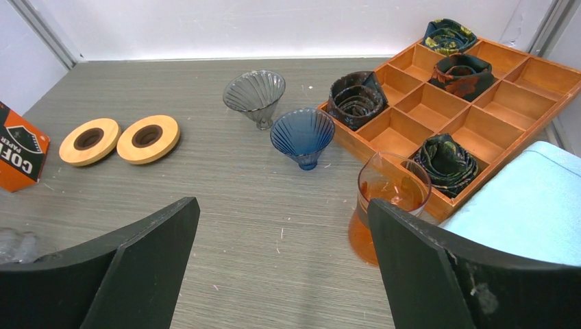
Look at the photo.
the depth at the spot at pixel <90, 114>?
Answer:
Its depth is about 0.682 m.
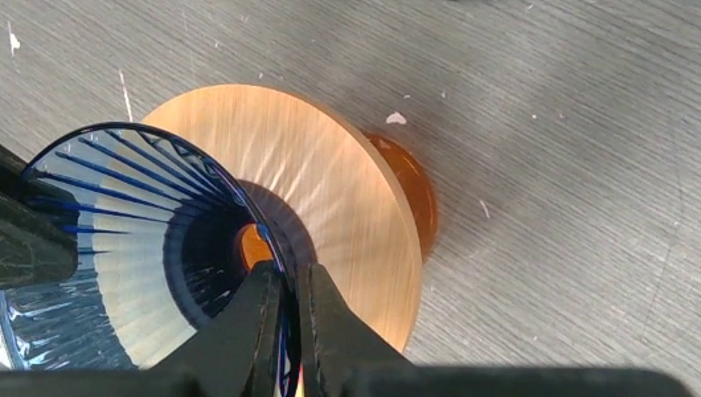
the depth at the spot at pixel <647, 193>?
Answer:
Its depth is about 0.273 m.
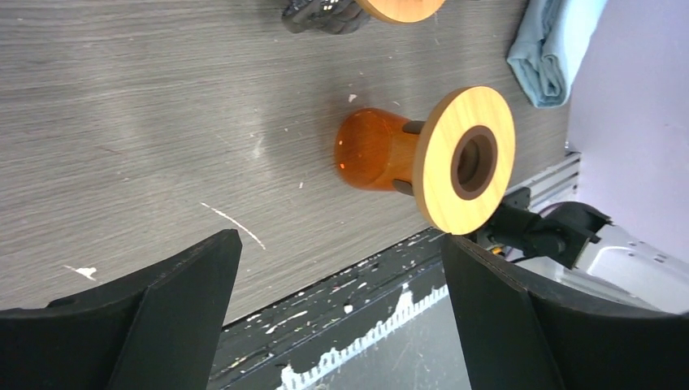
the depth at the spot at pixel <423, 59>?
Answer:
Its depth is about 0.415 m.
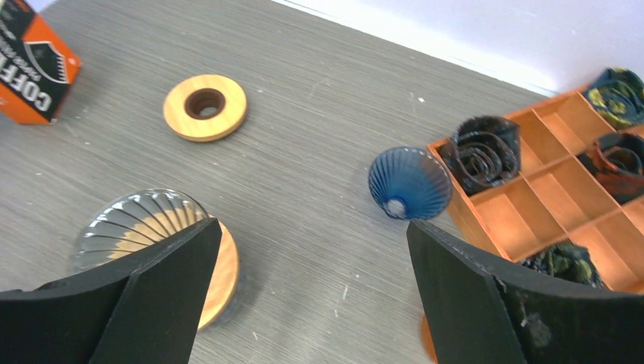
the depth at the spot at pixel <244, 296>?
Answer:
Its depth is about 0.388 m.
